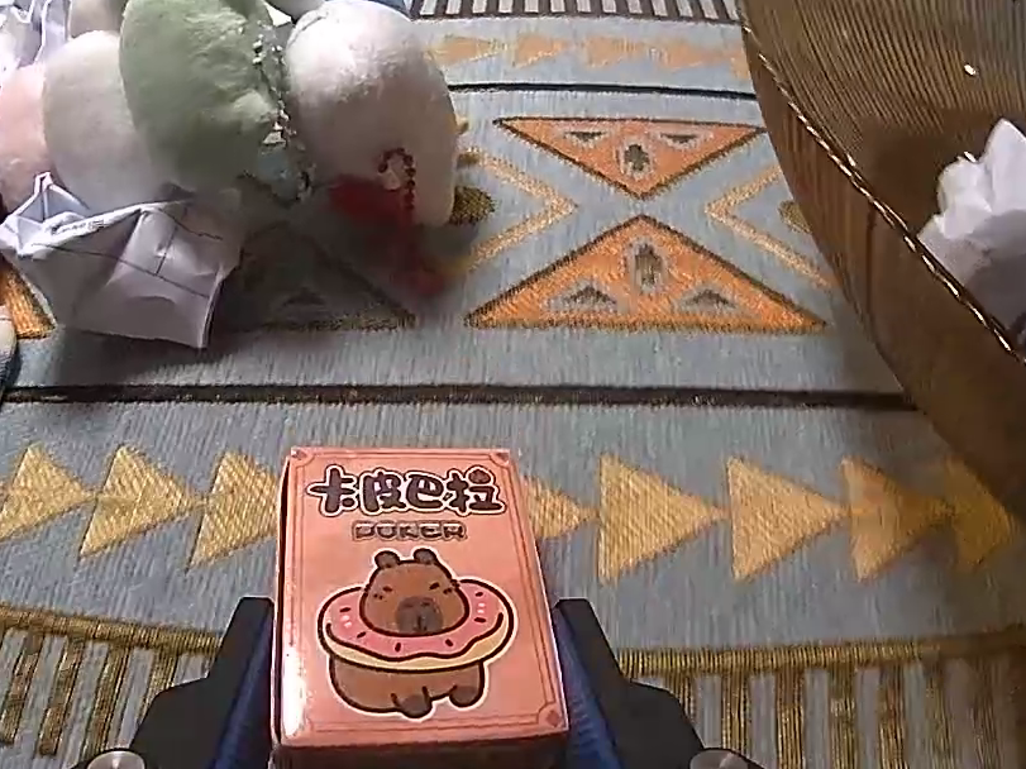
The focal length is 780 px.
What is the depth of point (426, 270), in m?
0.192
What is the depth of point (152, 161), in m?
0.167
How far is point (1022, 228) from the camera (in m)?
0.127
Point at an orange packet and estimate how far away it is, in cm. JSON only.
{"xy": [414, 617], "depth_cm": 10.8}
